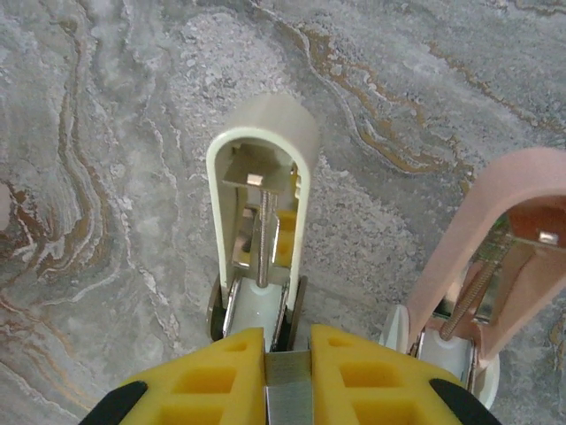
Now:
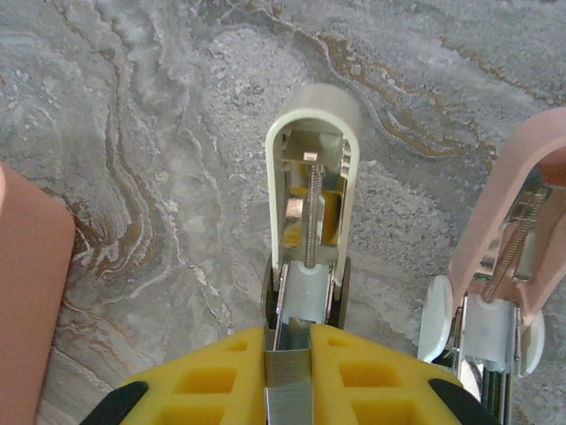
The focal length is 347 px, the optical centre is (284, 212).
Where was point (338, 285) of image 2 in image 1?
[289, 308]
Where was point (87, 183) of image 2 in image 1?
[35, 171]
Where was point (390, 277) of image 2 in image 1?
[350, 299]
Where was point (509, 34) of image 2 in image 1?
[501, 47]
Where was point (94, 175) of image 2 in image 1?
[43, 162]
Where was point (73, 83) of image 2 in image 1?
[28, 56]
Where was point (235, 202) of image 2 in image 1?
[194, 204]
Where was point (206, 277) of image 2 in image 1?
[156, 284]
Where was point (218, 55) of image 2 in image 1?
[191, 40]
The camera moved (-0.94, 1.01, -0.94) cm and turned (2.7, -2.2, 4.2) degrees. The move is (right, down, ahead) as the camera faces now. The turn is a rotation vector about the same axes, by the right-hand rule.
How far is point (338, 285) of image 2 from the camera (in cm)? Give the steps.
Match in image 1: (289, 308)
Lens distortion: small
Corrected for the turn = (289, 308) rotated by (-2.7, 2.2, -4.2) degrees = (310, 325)
Disparity in y = 325 − 285 = 40 px
Pixels from centre = 325 − 212 = 113 px
Depth = (focal length × move down − pixels from centre × move ahead) / disparity = (347 × 1.01 − 113 × (-0.94)) / 40 = (350.47 − (-106.22)) / 40 = 456.69 / 40 = 11.4 cm
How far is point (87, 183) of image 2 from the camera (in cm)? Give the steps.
Match in image 1: (35, 171)
Lens distortion: small
Corrected for the turn = (35, 171) rotated by (-2.7, 2.2, -4.2) degrees = (54, 206)
Disparity in x = 54 − 87 = -33 px
Pixels from centre = 54 − 284 = -230 px
Depth = (focal length × move right − pixels from centre × move ahead) / disparity = (347 × (-0.94) − (-230) × (-0.94)) / (-33) = (-326.18 − 216.2) / (-33) = -542.38 / (-33) = 16.4 cm
